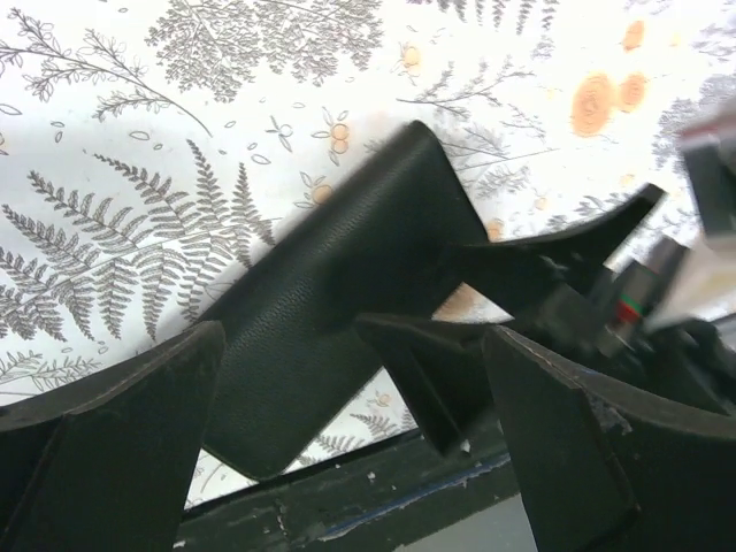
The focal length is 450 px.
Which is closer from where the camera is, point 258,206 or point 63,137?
point 63,137

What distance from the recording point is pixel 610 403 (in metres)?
0.082

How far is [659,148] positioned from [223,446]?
15.73 inches

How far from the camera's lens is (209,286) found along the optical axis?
25.6 centimetres

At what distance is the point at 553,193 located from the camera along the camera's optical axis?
337mm

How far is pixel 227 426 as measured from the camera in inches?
9.91

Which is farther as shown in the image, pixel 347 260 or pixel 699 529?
pixel 347 260

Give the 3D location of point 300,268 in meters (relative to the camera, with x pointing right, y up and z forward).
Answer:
(-0.032, 0.006, 0.245)

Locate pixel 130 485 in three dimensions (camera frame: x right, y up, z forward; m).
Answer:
(-0.046, -0.042, 0.090)

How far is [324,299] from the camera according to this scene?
254 millimetres

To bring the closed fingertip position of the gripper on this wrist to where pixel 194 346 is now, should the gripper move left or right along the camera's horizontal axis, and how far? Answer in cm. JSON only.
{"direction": "left", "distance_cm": 4.4}

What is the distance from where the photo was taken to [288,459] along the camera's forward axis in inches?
10.99

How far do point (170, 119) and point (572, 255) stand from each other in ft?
0.699

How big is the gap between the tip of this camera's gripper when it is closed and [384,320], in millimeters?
69

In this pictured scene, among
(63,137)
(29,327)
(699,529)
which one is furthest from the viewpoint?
(29,327)

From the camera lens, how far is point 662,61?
33.7cm

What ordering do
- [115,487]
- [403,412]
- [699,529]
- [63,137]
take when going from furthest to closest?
[403,412], [63,137], [115,487], [699,529]

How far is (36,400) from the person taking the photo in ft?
0.272

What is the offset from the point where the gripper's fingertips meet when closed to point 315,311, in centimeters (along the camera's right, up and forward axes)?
(-2.3, 0.1, 10.4)

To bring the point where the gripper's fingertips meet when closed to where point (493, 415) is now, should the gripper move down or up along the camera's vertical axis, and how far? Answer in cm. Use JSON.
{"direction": "down", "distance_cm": 3.4}

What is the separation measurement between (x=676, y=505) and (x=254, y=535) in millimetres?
339

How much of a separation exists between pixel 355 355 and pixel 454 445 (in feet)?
0.309

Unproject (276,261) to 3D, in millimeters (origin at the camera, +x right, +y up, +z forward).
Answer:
(-45, 10, 246)

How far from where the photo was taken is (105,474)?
8.1 centimetres

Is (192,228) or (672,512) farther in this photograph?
(192,228)

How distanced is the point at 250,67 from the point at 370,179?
0.277 feet

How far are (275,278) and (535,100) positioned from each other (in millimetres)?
212
